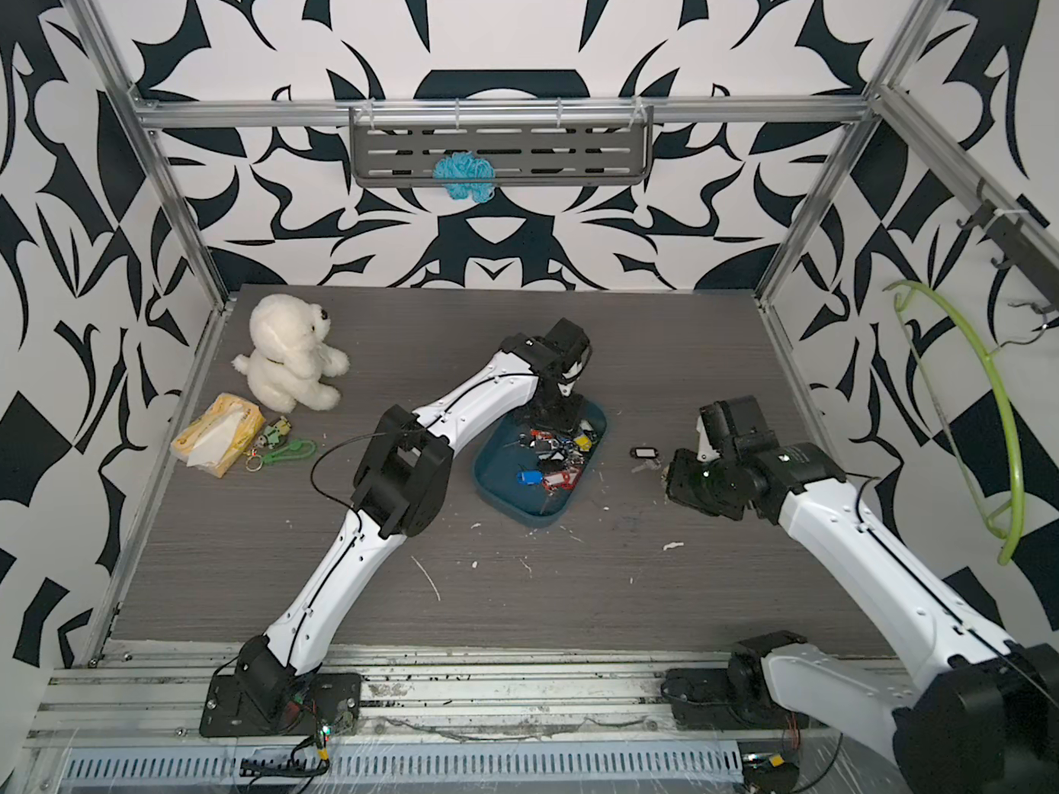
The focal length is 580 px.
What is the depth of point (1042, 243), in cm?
66.2
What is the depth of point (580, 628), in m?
0.817
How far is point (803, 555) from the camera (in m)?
0.550
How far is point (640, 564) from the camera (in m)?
0.877
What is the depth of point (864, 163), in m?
0.996
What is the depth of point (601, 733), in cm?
73.5
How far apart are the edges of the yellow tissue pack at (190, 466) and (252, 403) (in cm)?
13.9
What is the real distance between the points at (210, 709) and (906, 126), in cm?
125.8
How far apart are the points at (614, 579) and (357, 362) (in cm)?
59.1
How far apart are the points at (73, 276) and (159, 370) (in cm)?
23.3
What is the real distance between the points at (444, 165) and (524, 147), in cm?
14.0
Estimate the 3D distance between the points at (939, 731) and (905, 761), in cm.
6.0
